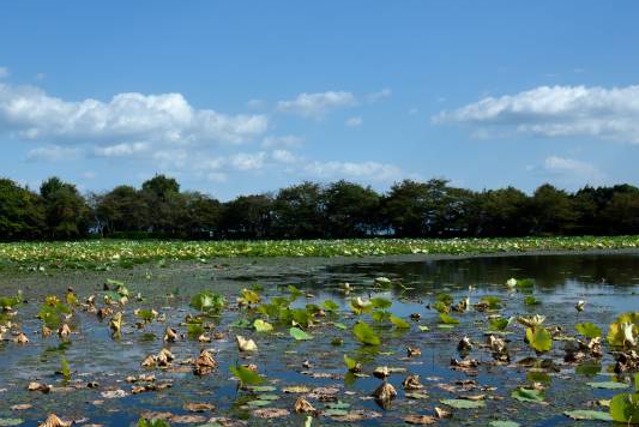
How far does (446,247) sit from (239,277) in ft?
67.9

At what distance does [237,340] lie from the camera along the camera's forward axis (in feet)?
20.5

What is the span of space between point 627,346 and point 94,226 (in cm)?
7621

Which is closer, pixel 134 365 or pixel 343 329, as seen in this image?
pixel 134 365

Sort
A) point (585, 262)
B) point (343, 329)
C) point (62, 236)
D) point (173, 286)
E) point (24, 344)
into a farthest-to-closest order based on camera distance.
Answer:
point (62, 236) → point (585, 262) → point (173, 286) → point (343, 329) → point (24, 344)

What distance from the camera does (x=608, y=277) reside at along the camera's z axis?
16.0m

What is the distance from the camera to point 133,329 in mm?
7608

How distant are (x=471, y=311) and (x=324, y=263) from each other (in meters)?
13.1

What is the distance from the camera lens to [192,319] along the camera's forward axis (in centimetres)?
741

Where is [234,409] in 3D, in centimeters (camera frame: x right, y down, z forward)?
(-56, 129, 421)

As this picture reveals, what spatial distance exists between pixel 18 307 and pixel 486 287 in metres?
8.99

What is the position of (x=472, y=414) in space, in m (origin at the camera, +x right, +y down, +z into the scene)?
(0.94, 1.26, 4.23)

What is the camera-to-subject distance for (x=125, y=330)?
7494mm

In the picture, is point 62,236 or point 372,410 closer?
point 372,410

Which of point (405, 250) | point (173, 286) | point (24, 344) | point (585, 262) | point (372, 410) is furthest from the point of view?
point (405, 250)

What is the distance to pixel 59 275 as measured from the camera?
51.5ft

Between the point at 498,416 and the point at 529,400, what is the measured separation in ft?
1.80

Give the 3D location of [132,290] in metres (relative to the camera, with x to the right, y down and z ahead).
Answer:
(-3.52, 1.45, 11.96)

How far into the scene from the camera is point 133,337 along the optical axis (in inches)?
276

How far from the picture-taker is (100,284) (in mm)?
13200

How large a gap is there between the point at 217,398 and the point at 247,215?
6911cm

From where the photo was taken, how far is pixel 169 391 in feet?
15.2

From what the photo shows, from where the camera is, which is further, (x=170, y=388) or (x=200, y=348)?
(x=200, y=348)
